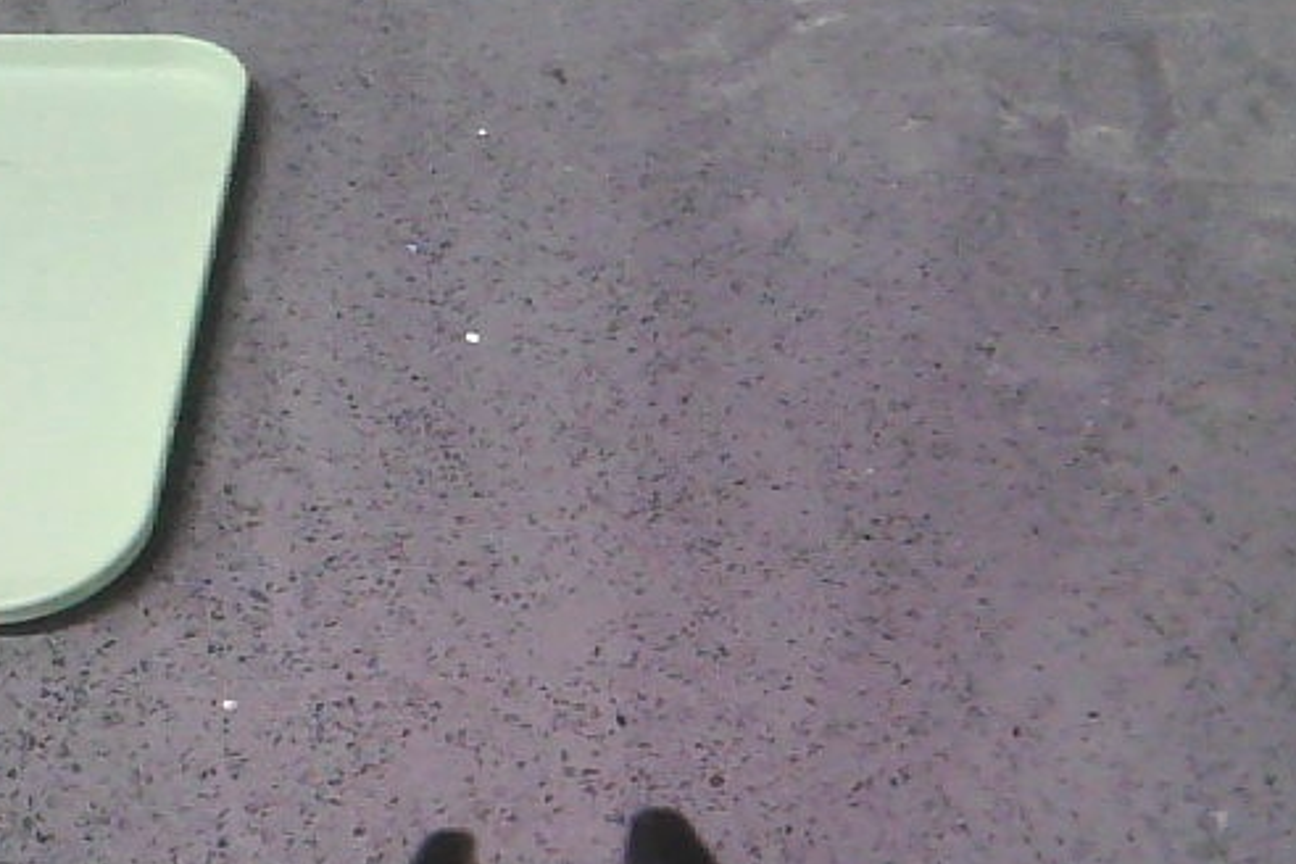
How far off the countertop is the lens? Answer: About 265 millimetres
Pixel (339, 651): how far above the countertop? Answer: About 0 millimetres
